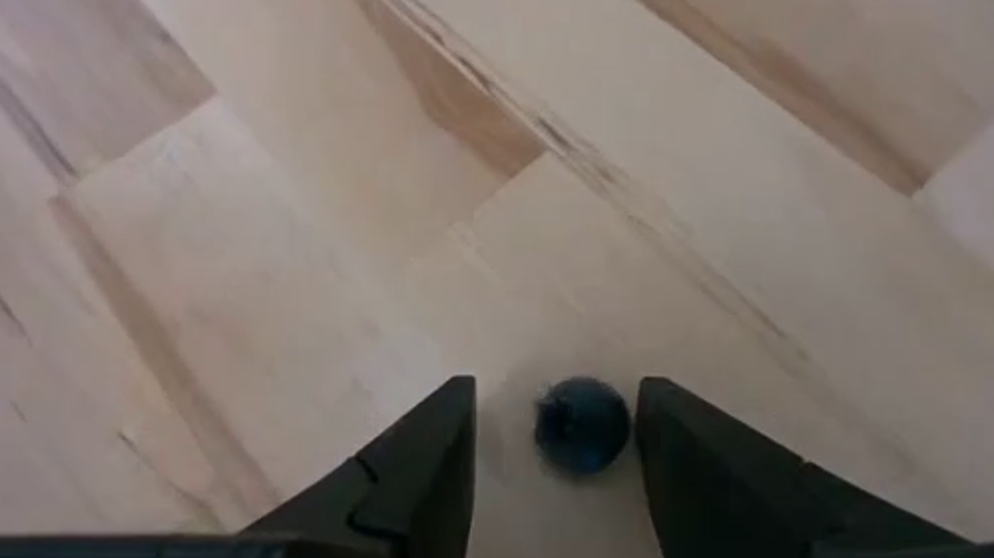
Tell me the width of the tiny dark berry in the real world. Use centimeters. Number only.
1.5
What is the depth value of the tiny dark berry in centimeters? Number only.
10.7
